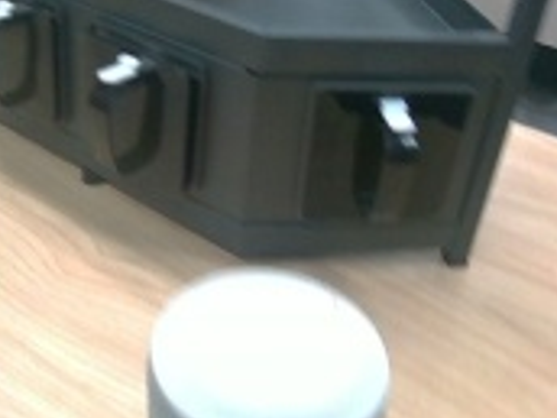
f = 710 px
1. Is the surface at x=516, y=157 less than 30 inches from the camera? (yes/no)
Yes.
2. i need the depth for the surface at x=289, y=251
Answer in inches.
16.6 inches.
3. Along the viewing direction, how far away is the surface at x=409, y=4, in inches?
17.3 inches.
